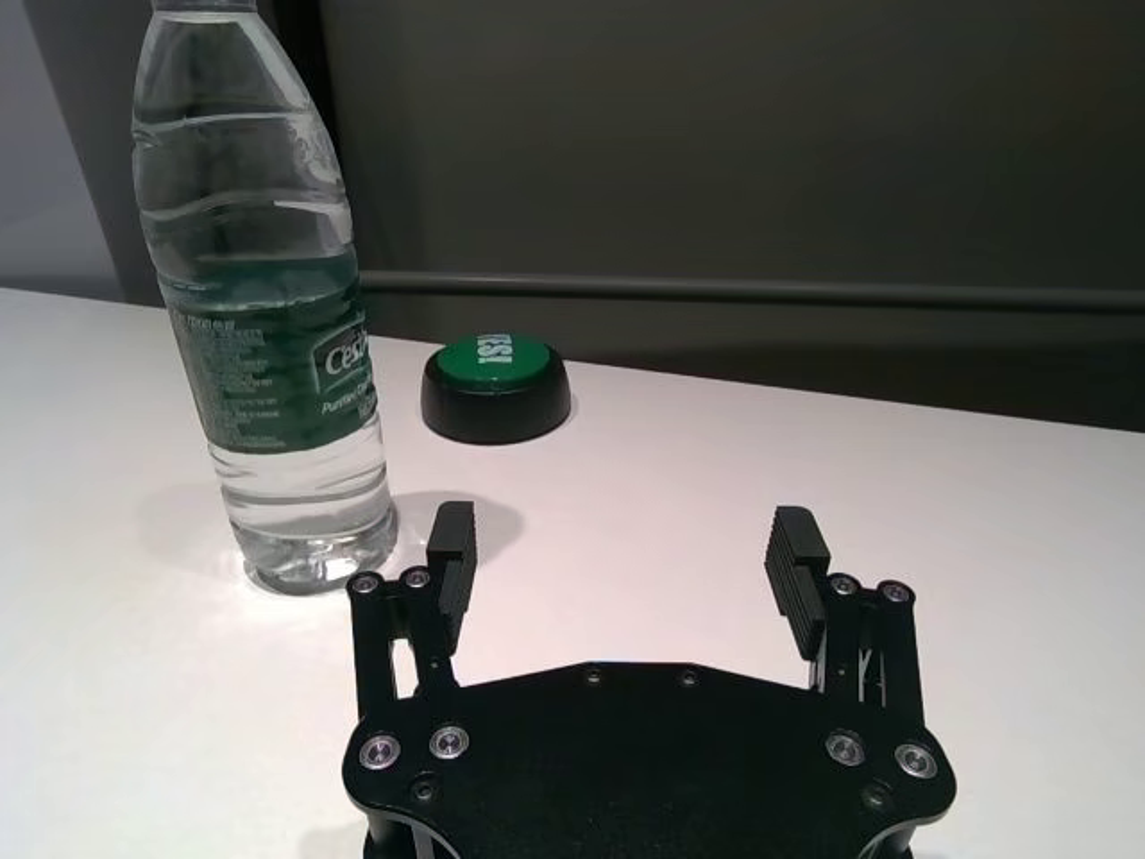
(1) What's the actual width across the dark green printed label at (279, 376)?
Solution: approximately 59 millimetres
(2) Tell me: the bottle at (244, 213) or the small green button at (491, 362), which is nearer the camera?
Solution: the bottle
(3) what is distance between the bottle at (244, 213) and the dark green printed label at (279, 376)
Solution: approximately 52 millimetres
